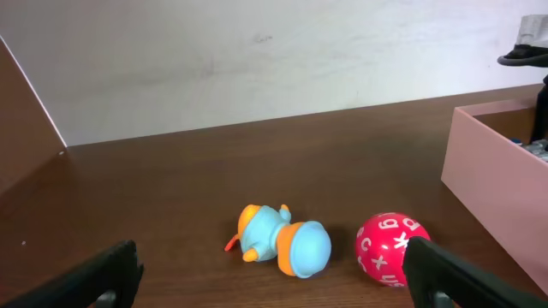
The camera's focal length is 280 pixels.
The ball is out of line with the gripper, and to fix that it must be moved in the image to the left.
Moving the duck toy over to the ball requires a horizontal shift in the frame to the right.
